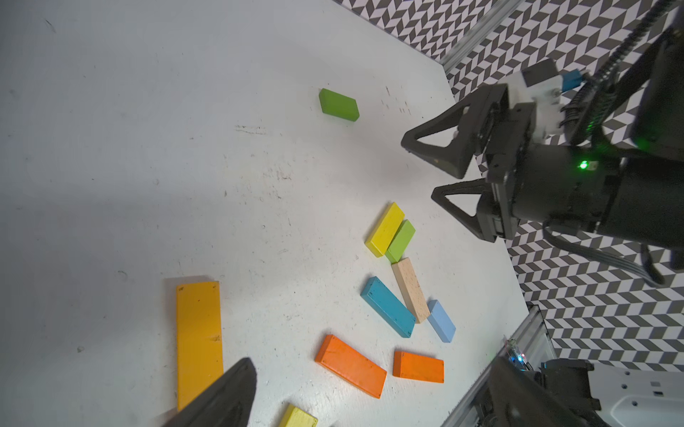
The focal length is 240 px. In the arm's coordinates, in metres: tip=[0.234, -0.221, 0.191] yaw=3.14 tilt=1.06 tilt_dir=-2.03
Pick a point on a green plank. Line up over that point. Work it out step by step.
Green plank: at (404, 233)
Where the gripper would land: (244, 352)
Gap right in the picture ≈ 0.214 m
Gap up in the picture ≈ 0.159 m
Picture right, in the arm's axes = (cos(yaw), sin(yaw)) = (cos(3.14), sin(3.14)) = (-1.000, 0.002)
Picture up, in the arm's axes = (-sin(yaw), cos(yaw)) = (-0.002, -1.000)
Move = gap right * picture right + gap up * picture up = 0.214 * (-1.000, 0.002) + 0.159 * (-0.002, -1.000) = (-0.214, -0.159) m
Target = tip + move = (0.234, -0.221) + (-0.214, -0.159) = (0.020, -0.380) m
Distance to move = sqrt((-0.214)^2 + (-0.159)^2) = 0.267 m
Lined up before the move (within 0.02 m)? 0.267 >= 0.02, so no
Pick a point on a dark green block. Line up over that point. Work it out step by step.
Dark green block: at (338, 105)
Where the gripper would land: (244, 352)
Gap right in the picture ≈ 0.071 m
Gap up in the picture ≈ 0.320 m
Picture right, in the arm's axes = (cos(yaw), sin(yaw)) = (cos(3.14), sin(3.14)) = (-1.000, 0.002)
Picture up, in the arm's axes = (-sin(yaw), cos(yaw)) = (-0.002, -1.000)
Move = gap right * picture right + gap up * picture up = 0.071 * (-1.000, 0.002) + 0.320 * (-0.002, -1.000) = (-0.072, -0.320) m
Target = tip + move = (0.234, -0.221) + (-0.072, -0.320) = (0.162, -0.541) m
Distance to move = sqrt((-0.072)^2 + (-0.320)^2) = 0.328 m
Lined up before the move (within 0.02 m)? 0.328 >= 0.02, so no
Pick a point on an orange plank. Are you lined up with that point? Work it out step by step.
Orange plank: at (347, 363)
Where the gripper would land: (244, 352)
Gap right in the picture ≈ 0.108 m
Gap up in the picture ≈ -0.012 m
Picture right, in the arm's axes = (cos(yaw), sin(yaw)) = (cos(3.14), sin(3.14)) = (-1.000, 0.002)
Picture up, in the arm's axes = (-sin(yaw), cos(yaw)) = (-0.002, -1.000)
Move = gap right * picture right + gap up * picture up = 0.108 * (-1.000, 0.002) + (-0.012) * (-0.002, -1.000) = (-0.108, 0.012) m
Target = tip + move = (0.234, -0.221) + (-0.108, 0.012) = (0.126, -0.209) m
Distance to move = sqrt((-0.108)^2 + 0.012^2) = 0.109 m
Lined up (within 0.02 m)? 0.109 >= 0.02, so no
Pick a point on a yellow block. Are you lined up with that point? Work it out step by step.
Yellow block: at (198, 298)
Where the gripper would land: (244, 352)
Gap right in the picture ≈ -0.046 m
Gap up in the picture ≈ 0.039 m
Picture right, in the arm's axes = (cos(yaw), sin(yaw)) = (cos(3.14), sin(3.14)) = (-1.000, 0.002)
Picture up, in the arm's axes = (-sin(yaw), cos(yaw)) = (-0.002, -1.000)
Move = gap right * picture right + gap up * picture up = -0.046 * (-1.000, 0.002) + 0.039 * (-0.002, -1.000) = (0.046, -0.039) m
Target = tip + move = (0.234, -0.221) + (0.046, -0.039) = (0.280, -0.260) m
Distance to move = sqrt(0.046^2 + (-0.039)^2) = 0.060 m
Lined up (within 0.02 m)? 0.060 >= 0.02, so no
